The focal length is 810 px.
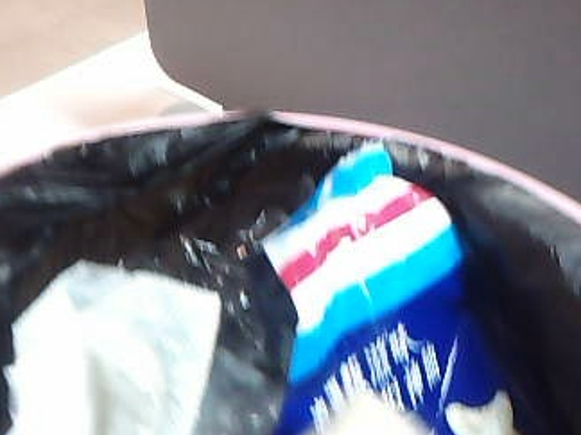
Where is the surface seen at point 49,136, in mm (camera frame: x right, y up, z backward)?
(-218, 73, -732)

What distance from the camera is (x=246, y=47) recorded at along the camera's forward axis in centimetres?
65.4

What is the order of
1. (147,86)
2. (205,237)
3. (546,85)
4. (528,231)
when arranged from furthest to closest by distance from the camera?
(147,86) > (546,85) > (205,237) > (528,231)

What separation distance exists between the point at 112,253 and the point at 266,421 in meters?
0.094

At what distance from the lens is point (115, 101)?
77.7 centimetres

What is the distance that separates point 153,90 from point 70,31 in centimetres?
174.7

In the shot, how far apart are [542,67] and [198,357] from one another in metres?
0.362

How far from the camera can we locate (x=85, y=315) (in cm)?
19.0

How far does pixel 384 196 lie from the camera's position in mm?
236

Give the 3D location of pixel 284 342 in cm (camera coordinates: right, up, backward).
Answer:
(-0.2, -3.1, -20.0)

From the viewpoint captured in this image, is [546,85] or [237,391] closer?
[237,391]

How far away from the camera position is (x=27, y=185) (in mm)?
254

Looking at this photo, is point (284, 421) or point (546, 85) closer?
point (284, 421)

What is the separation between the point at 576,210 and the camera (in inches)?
9.34

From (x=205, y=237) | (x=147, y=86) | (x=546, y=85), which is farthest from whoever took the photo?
(x=147, y=86)

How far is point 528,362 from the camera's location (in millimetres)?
231

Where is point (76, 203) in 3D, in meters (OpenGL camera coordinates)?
(-0.068, 0.005, -0.257)

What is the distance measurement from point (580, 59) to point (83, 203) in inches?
12.45

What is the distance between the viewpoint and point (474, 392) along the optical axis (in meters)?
0.231

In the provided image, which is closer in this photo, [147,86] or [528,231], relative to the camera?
[528,231]

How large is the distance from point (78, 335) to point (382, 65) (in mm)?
415

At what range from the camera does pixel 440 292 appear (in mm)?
234

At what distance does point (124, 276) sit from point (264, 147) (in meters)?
0.091
